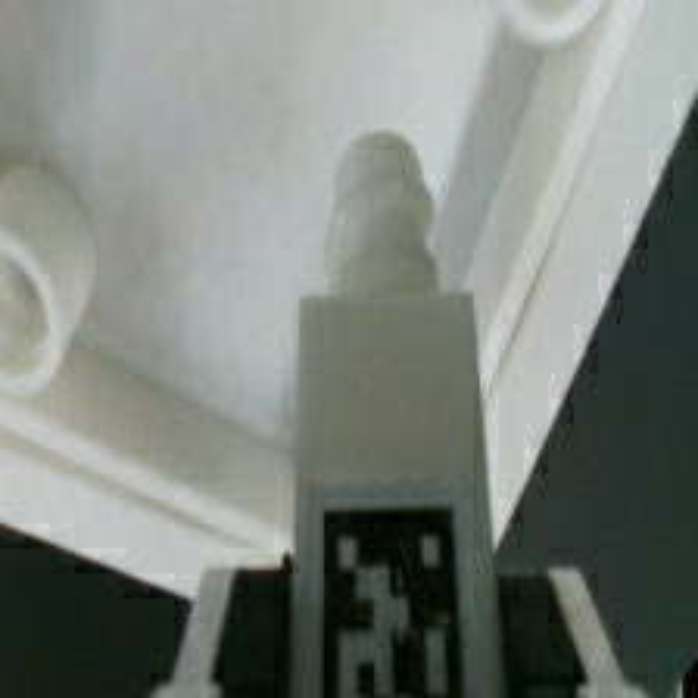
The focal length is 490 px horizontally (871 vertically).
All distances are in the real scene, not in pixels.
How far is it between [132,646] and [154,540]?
8.1 centimetres

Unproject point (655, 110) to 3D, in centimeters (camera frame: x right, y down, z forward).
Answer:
(7.8, -3.4, 12.7)

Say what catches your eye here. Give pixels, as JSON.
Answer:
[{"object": "leg", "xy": [387, 375]}]

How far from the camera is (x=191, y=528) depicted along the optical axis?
16.9 centimetres

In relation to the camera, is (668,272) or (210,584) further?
(668,272)

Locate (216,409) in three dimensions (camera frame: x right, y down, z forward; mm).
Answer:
(-52, 14, 185)

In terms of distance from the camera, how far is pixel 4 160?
15.4cm

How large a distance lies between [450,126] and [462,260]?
27 millimetres

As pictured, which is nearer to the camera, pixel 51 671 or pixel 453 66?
pixel 453 66

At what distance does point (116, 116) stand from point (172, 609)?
0.129 metres

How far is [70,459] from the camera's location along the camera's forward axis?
163mm

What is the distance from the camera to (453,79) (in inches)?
5.96

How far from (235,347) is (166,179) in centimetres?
4.0

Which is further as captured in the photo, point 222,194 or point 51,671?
point 51,671

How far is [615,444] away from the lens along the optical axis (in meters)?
0.200

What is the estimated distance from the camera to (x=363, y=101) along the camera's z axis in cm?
15.3

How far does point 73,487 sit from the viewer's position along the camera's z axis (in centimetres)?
16.3

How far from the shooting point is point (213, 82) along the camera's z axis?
14.9 centimetres
